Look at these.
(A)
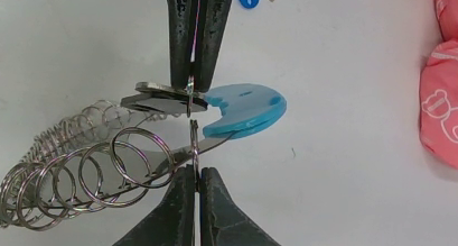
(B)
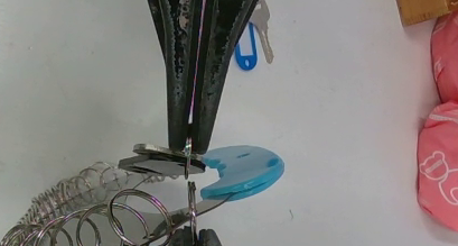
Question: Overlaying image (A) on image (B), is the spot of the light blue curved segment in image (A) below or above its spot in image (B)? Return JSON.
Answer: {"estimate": "above"}

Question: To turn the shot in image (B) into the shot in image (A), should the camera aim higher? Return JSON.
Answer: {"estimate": "no"}

